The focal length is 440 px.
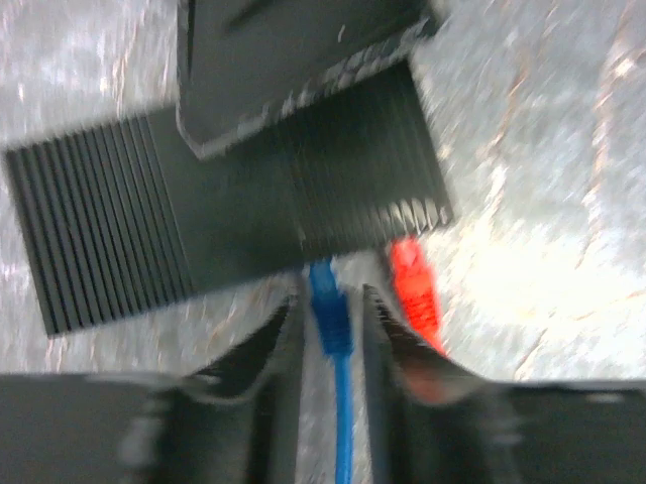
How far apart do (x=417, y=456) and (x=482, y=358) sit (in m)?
0.117

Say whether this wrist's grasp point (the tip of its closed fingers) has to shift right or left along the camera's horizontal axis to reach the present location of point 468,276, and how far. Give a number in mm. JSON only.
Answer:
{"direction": "right", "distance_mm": 51}

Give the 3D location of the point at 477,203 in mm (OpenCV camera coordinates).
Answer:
(60, -15, 166)

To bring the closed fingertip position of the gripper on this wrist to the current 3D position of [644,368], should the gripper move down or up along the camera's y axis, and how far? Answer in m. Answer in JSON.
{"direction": "down", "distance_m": 0.029}

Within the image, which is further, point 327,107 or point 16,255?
point 16,255

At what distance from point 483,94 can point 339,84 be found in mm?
97

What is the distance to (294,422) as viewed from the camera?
11.3cm

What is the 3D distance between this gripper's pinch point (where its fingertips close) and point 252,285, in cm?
3.7

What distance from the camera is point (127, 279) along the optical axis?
0.143 m

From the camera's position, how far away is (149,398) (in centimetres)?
3.7

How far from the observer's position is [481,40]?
16.9cm

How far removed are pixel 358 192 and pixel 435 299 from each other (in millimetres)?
51

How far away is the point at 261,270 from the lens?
0.468 ft

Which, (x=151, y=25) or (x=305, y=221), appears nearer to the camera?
(x=305, y=221)

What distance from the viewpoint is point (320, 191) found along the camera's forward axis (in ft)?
0.470

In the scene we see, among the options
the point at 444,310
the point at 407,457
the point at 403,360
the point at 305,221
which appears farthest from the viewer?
the point at 444,310

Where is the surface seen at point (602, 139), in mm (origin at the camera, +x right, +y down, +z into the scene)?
(108, -40, 164)

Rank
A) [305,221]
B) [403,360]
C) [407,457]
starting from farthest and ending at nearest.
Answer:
1. [305,221]
2. [403,360]
3. [407,457]

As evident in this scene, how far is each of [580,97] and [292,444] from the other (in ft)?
0.532

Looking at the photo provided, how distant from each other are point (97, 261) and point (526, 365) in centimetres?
15.6

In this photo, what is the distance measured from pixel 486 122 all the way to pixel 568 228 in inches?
2.03

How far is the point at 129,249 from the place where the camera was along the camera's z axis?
0.472 feet

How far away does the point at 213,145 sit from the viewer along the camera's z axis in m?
0.120

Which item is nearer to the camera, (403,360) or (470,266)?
(403,360)

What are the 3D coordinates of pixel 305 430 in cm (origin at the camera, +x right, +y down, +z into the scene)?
(-0.7, 7.1, 16.5)

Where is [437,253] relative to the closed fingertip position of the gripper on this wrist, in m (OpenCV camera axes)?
(0.039, -0.015, 0.016)

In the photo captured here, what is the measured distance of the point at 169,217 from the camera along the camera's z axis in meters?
0.145
